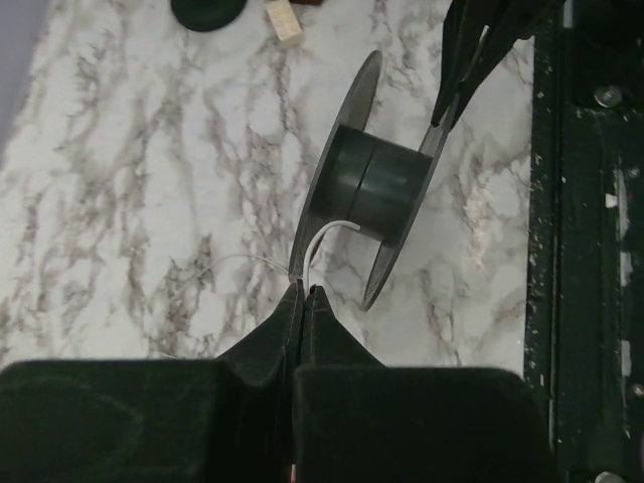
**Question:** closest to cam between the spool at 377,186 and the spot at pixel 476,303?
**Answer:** The spool at 377,186.

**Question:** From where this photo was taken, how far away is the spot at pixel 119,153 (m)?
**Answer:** ~0.53 metres.

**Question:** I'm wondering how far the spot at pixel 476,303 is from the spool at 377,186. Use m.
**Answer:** ~0.23 metres.

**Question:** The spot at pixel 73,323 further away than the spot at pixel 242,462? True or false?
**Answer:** True.

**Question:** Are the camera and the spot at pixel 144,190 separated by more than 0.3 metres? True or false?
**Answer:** True.

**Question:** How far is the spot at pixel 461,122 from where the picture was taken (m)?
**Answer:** ~0.49 metres.

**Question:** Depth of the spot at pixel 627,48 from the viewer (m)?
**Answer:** ~0.47 metres.

